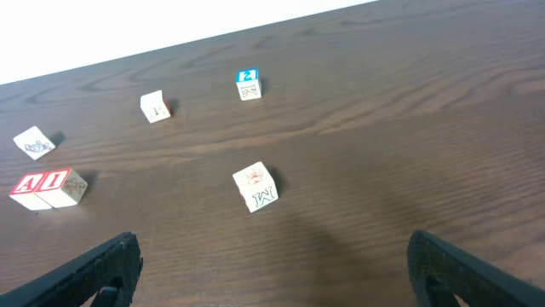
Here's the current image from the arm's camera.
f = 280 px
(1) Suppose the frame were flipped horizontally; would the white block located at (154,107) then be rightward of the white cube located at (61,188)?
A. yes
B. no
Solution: B. no
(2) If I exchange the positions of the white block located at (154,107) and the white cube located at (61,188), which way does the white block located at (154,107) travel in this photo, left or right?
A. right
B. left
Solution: B. left
